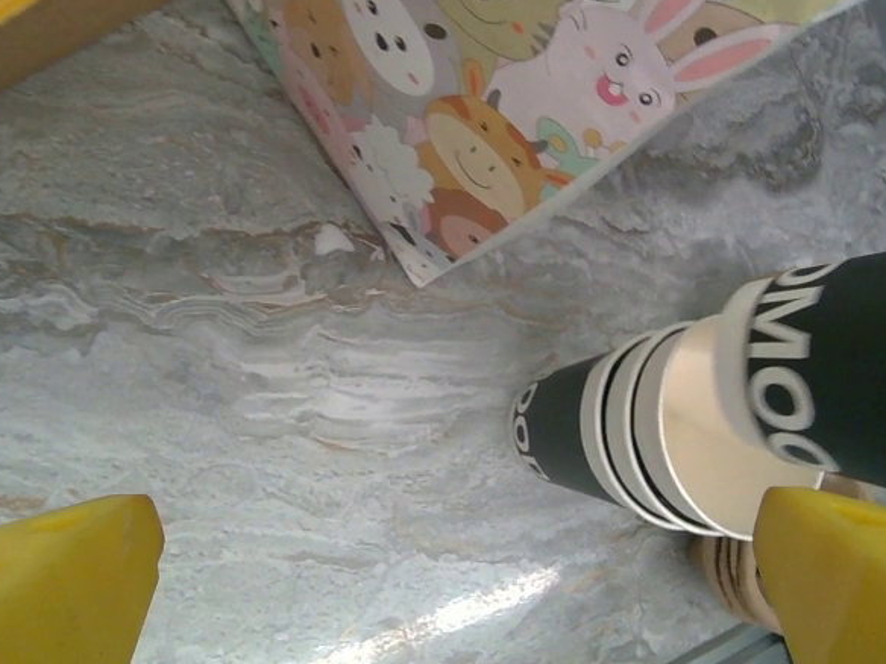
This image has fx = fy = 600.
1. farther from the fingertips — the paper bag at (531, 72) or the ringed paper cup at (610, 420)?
the ringed paper cup
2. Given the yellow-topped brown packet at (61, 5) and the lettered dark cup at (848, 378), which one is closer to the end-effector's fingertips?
the lettered dark cup
